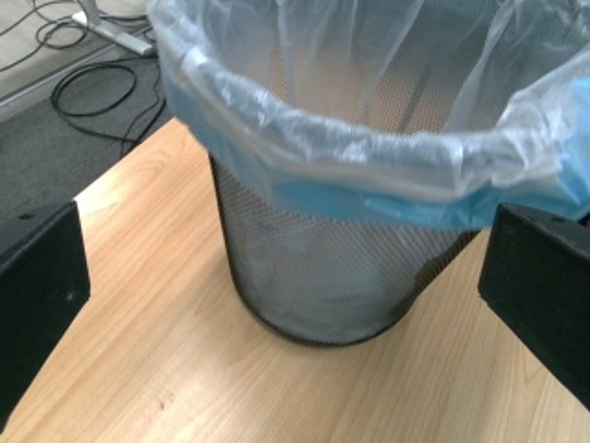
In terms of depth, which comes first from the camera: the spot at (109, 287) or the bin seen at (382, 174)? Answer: The bin seen at (382, 174) is closest.
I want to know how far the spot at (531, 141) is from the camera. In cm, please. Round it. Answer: 15 cm or so.
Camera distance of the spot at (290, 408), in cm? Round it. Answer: Maybe 35 cm.
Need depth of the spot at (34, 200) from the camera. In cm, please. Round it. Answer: About 120 cm.
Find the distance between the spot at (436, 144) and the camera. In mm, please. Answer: 147 mm or so.
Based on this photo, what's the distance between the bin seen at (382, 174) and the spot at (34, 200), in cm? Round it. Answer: Close to 136 cm.
